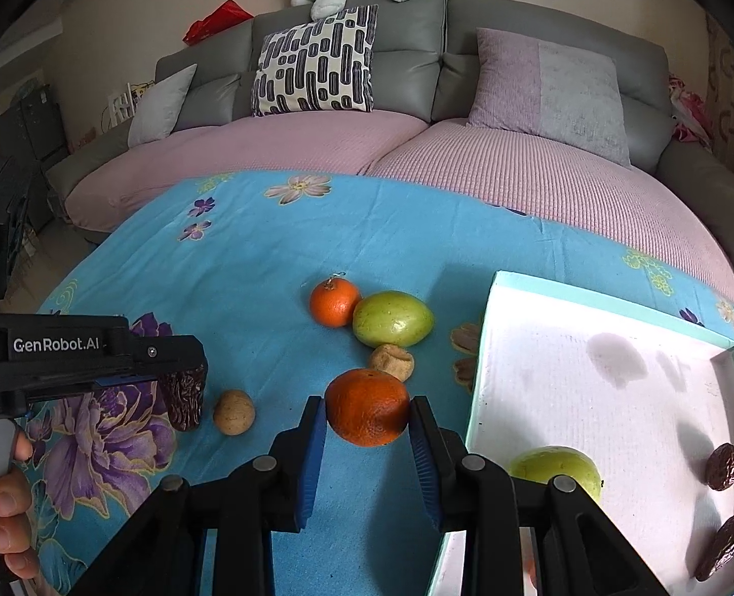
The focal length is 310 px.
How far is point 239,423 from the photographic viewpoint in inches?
5.93

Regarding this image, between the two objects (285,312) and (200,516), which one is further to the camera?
(285,312)

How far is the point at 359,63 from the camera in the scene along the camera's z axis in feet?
2.22

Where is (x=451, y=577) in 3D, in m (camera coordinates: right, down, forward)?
(0.040, 0.126, 0.095)

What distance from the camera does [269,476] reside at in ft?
0.22

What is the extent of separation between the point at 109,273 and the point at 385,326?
0.34m

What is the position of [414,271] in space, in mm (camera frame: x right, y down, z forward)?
(38, -21, 246)

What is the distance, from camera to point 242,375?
0.18m

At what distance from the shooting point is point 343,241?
279mm

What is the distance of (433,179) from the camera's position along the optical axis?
40.8cm

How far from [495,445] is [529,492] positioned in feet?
0.28

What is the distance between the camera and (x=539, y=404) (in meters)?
0.15

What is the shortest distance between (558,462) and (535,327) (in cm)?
11.1

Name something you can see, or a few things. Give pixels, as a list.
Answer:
- tray (487,361)

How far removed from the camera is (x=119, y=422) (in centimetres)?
15.5

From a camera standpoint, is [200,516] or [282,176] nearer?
[200,516]

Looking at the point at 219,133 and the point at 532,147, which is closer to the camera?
the point at 532,147

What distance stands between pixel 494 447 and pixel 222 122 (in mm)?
1352
